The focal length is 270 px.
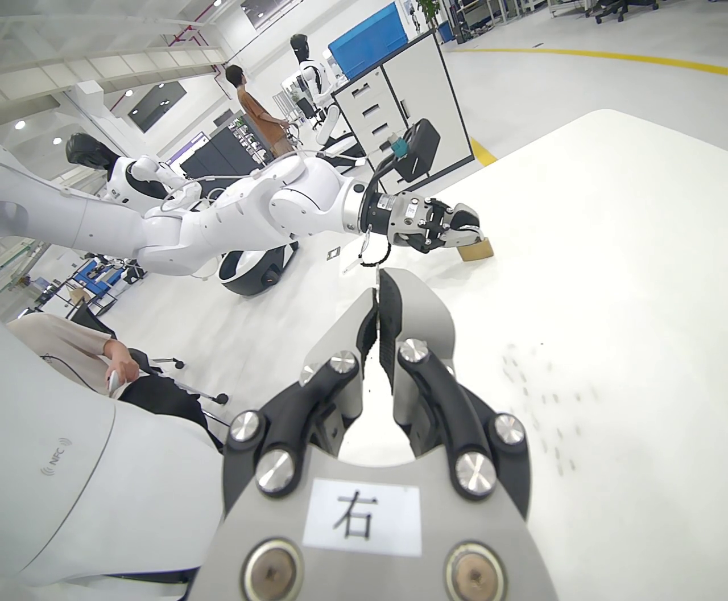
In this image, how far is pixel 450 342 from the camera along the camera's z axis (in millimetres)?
95

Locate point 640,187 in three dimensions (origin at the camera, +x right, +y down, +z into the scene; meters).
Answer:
(0.339, -0.123, 0.322)

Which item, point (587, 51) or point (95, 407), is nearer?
point (95, 407)

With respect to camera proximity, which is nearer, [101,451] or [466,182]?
[101,451]

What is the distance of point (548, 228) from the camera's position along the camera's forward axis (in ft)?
1.183

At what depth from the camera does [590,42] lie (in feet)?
8.029

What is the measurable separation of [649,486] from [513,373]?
121 millimetres

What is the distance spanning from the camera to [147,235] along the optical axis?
0.450 meters

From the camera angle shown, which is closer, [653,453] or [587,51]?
[653,453]

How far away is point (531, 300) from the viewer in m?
0.305

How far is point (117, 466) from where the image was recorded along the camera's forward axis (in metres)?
0.288

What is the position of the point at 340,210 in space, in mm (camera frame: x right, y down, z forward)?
(-36, -102, 366)

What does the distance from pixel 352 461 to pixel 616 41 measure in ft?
12.461

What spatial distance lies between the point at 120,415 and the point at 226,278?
214.3cm

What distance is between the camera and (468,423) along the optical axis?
67 mm

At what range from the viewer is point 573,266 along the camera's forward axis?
0.305 meters

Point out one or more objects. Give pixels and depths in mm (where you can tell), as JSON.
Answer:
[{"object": "key", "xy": [377, 278]}, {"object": "padlock", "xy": [478, 247], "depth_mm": 379}]

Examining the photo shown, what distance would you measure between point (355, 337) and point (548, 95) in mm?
3005
